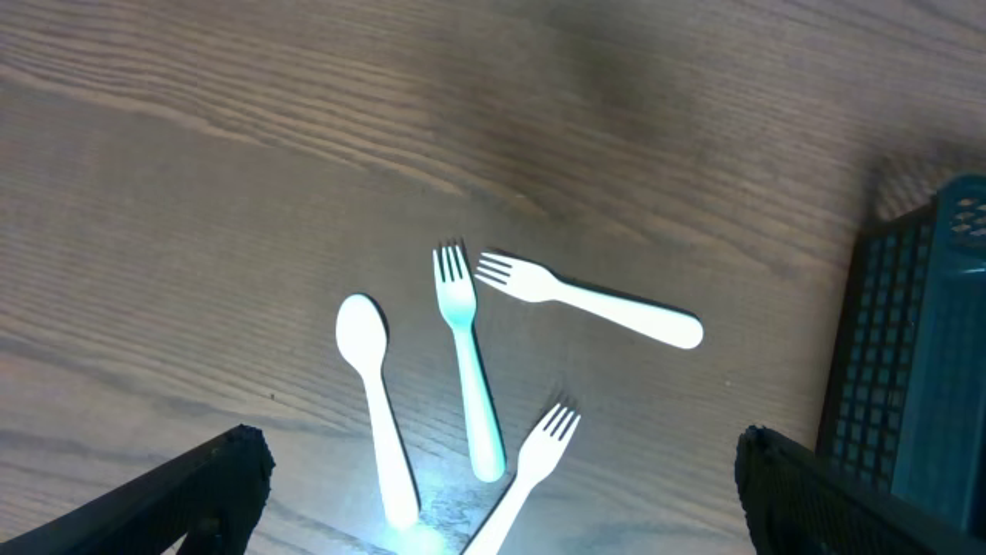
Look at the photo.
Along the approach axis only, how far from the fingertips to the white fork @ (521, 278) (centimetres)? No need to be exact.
24 centimetres
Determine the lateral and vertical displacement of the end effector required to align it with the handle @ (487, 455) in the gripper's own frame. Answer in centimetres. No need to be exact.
left 1 centimetre, then down 18 centimetres
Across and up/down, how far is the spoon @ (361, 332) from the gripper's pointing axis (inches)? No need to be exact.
left 4 inches, then down 5 inches
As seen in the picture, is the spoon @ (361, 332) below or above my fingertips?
above
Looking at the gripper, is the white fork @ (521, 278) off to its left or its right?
right
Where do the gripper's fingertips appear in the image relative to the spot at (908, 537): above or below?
above
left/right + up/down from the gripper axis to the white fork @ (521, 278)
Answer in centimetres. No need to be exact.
right 2 centimetres, then down 8 centimetres
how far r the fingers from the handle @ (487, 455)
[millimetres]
256 millimetres
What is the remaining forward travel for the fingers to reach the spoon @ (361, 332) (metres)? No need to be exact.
0.23 metres
